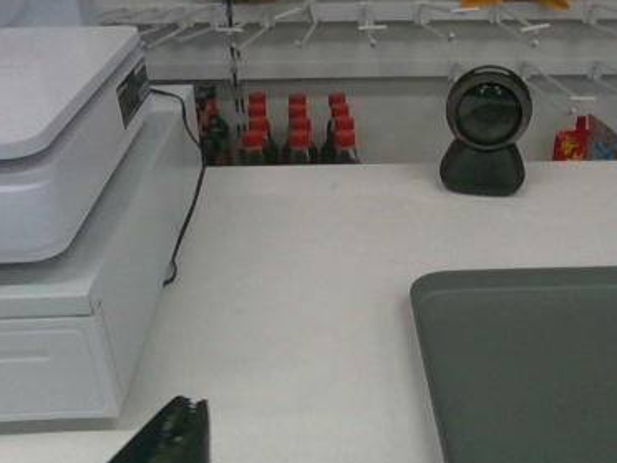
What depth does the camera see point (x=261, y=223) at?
Around 68.6 centimetres.

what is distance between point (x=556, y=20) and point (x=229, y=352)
Around 92.8 centimetres.

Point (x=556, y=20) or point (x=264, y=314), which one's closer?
Point (x=264, y=314).

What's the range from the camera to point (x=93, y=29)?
Around 59.0 centimetres.

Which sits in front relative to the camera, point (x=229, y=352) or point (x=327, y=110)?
Point (x=229, y=352).

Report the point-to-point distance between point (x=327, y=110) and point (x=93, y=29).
Around 65.8 centimetres.

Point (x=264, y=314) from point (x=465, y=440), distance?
Around 20.2 centimetres.

